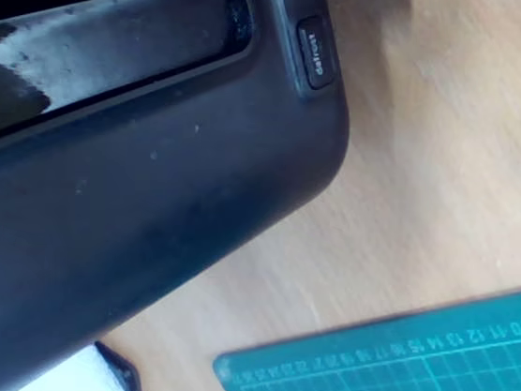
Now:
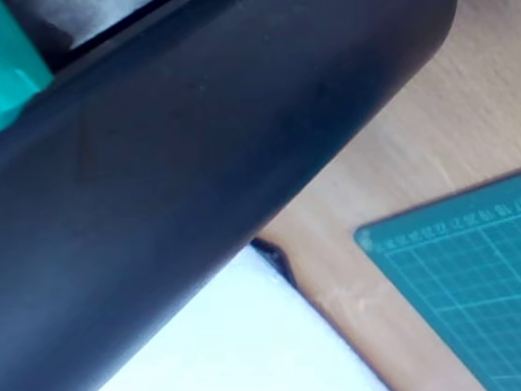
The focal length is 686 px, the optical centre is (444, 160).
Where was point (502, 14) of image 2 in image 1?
[388, 171]
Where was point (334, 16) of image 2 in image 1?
[224, 148]
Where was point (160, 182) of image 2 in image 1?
[16, 271]
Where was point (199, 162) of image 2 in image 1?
[58, 259]
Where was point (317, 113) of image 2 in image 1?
[187, 231]
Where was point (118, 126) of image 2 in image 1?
out of view
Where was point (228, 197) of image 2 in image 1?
[79, 296]
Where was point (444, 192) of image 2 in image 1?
[311, 329]
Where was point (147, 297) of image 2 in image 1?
out of view
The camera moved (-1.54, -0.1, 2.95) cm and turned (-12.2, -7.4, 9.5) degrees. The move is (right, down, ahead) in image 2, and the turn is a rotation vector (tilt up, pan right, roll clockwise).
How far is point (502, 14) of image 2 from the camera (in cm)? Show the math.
In image 1: (388, 171)
Lens distortion: small
With the camera's turn undone = (388, 171) rotated by (12.2, 7.4, -9.5) degrees = (467, 26)
Parallax in x = 467 - 502 = -35 px
Pixels from centre = 467 - 444 = 23 px
Depth = (focal length * move right - pixels from centre * move ahead) / parallax = (686 * (-1.54) - 23 * 2.95) / (-35) = (-1056.44 - 67.85) / (-35) = -1124.29 / (-35) = 32.1 cm
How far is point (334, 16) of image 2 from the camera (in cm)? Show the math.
In image 1: (224, 148)
Lens distortion: small
With the camera's turn undone = (224, 148) rotated by (12.2, 7.4, -9.5) degrees = (304, 32)
Parallax in x = 304 - 334 = -30 px
Pixels from centre = 304 - 444 = -140 px
Depth = (focal length * move right - pixels from centre * move ahead) / parallax = (686 * (-1.54) - (-140) * 2.95) / (-30) = (-1056.44 - (-413)) / (-30) = -643.44 / (-30) = 21.4 cm
